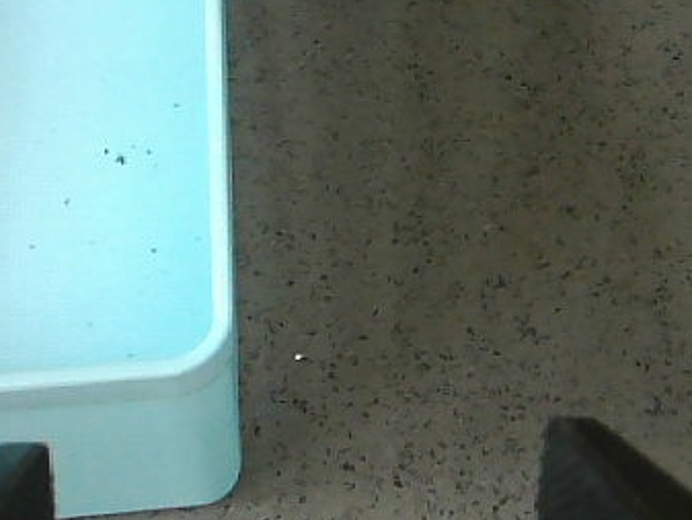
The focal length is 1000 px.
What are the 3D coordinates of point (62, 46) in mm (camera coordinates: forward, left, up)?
(434, 123, 93)

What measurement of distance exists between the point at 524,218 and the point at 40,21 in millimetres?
231

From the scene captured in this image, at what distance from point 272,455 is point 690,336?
146 mm

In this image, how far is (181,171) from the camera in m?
0.390

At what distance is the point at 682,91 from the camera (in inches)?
16.05

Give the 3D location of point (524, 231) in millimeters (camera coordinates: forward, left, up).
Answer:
(372, -66, 11)

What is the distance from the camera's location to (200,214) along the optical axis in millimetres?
378

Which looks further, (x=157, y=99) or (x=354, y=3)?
(x=354, y=3)

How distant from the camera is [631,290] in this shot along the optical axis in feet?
1.166

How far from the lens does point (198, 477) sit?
11.24 inches

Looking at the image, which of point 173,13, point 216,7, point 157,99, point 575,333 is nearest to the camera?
point 216,7

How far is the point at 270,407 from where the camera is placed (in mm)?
334

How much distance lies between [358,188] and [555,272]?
0.081 metres

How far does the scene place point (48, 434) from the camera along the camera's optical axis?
24.8 centimetres

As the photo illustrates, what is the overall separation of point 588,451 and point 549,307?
25.3 cm

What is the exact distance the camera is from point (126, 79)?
0.421m

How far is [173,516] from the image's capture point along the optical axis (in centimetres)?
31.4

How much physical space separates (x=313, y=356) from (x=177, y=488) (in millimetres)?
74

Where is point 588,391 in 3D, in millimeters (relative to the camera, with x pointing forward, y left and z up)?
(334, -79, -43)

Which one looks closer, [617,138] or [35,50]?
[617,138]

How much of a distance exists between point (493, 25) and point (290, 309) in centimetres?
16.5

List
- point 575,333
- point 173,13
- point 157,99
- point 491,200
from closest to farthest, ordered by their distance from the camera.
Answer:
point 575,333
point 491,200
point 157,99
point 173,13

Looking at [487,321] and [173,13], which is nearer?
[487,321]
